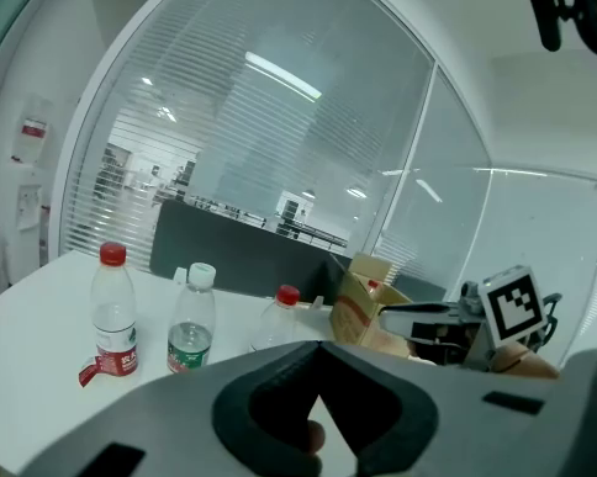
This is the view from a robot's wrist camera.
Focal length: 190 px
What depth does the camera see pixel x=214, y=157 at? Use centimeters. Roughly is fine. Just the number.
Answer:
58
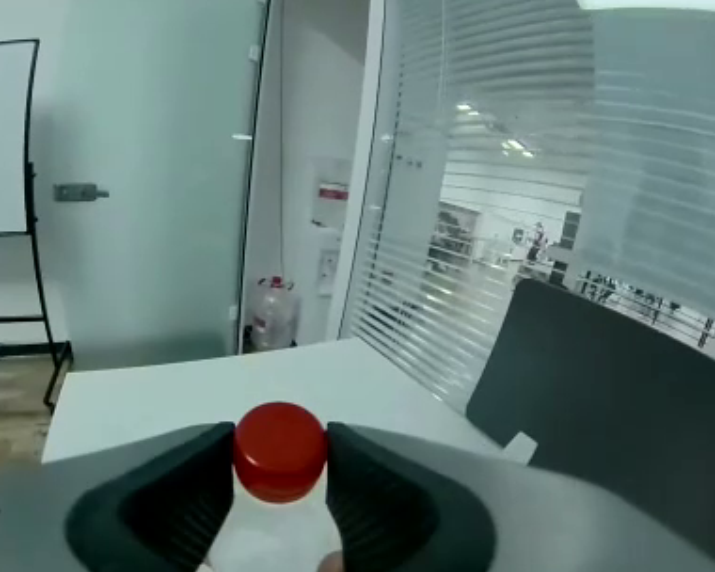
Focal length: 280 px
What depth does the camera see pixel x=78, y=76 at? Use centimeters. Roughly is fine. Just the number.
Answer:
63
